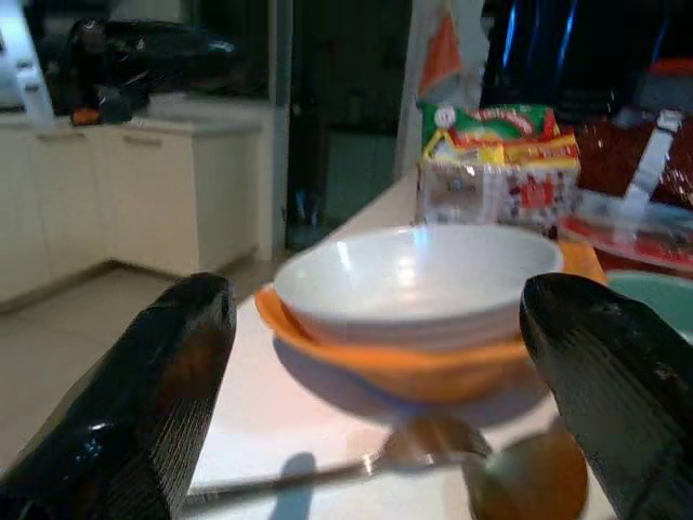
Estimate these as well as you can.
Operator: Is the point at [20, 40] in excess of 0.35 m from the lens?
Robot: No
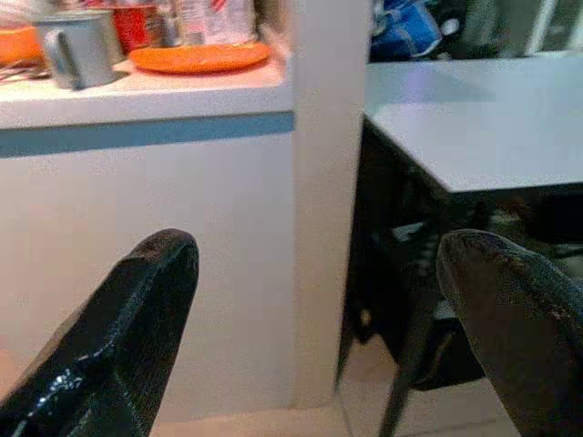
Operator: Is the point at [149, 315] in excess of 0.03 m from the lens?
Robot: Yes
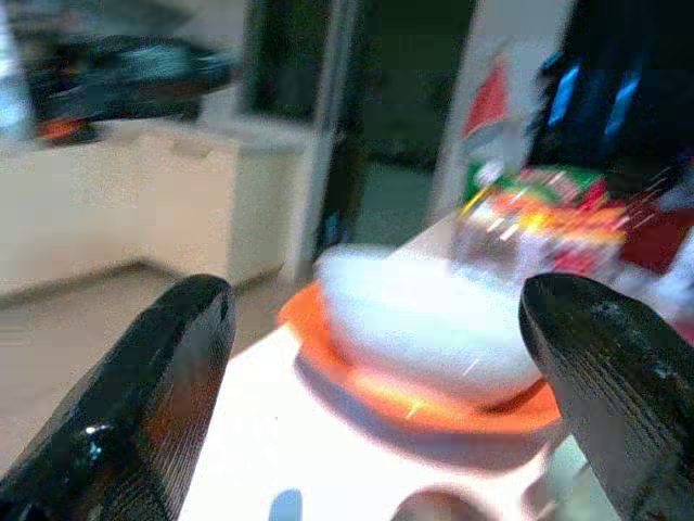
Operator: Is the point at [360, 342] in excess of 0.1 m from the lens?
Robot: Yes
